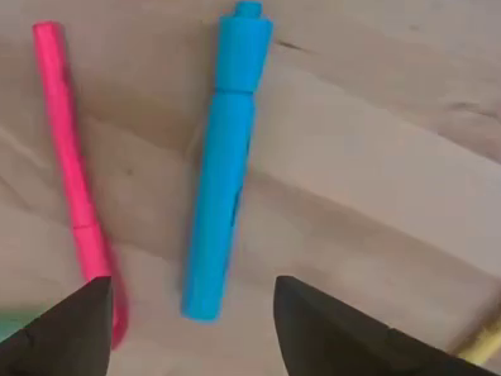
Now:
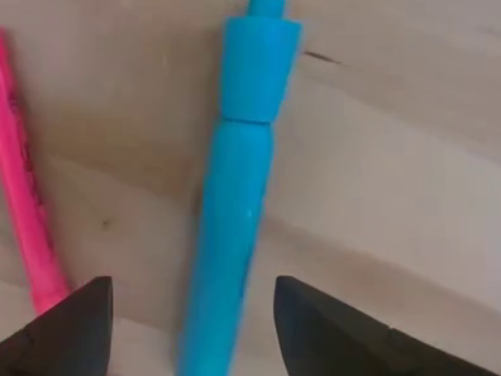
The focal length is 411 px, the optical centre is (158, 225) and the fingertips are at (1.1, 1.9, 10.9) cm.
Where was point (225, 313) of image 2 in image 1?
[221, 245]
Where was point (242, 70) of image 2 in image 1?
[231, 54]
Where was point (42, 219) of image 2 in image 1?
[82, 169]
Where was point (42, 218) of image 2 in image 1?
[82, 168]
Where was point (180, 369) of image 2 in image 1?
[185, 289]
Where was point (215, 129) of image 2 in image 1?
[211, 98]
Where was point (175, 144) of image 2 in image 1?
[180, 110]
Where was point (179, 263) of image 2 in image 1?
[184, 203]
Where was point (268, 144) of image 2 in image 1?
[252, 109]
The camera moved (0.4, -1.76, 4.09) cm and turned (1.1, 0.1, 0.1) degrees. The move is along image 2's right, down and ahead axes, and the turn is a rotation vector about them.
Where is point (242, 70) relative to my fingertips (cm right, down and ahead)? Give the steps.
Match in image 1: (231, 54)
Lens distortion: small
With the camera's turn undone = (231, 54) rotated by (-1.1, -0.1, -0.1) degrees = (229, 63)
Shift in x = 229 - 242 = -13 px
Pixels from centre = 229 - 158 = 71 px
Depth = (focal length * move right - pixels from centre * move ahead) / shift = (411 * 0.4 - 71 * 4.09) / (-13) = (164.4 - 290.39) / (-13) = -125.99 / (-13) = 9.7 cm
Right of the camera = (x - centre x) * depth / focal length = (242 - 158) * 9.7 / 411 = 2.0 cm
Down from the camera = (y - centre y) * depth / focal length = (70 - 225) * 9.7 / 411 = -3.7 cm
From the fingertips = (right, down, depth) - fingertips = (2.0, -3.7, 9.7) - (1.1, 1.9, 10.9) = (0.9, -5.6, -1.2) cm
Between the fingers? no
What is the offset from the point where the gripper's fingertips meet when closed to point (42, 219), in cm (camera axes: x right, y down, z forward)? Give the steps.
Match in image 1: (82, 169)
Lens distortion: small
With the camera's turn undone = (82, 169) rotated by (-1.1, -0.1, -0.1) degrees = (81, 177)
Shift in y = 177 - 219 = -42 px
Pixels from centre = 177 - 225 = -48 px
Depth = (focal length * move down - pixels from centre * move ahead) / shift = (411 * (-1.76) - (-48) * 4.09) / (-42) = (-723.36 - (-196.32)) / (-42) = -527.04 / (-42) = 12.5 cm
Right of the camera = (x - centre x) * depth / focal length = (42 - 158) * 12.5 / 411 = -3.5 cm
Down from the camera = (y - centre y) * depth / focal length = (219 - 225) * 12.5 / 411 = -0.2 cm
From the fingertips = (right, down, depth) - fingertips = (-3.5, -0.2, 12.5) - (1.1, 1.9, 10.9) = (-4.6, -2.1, 1.6) cm
Between the fingers? no
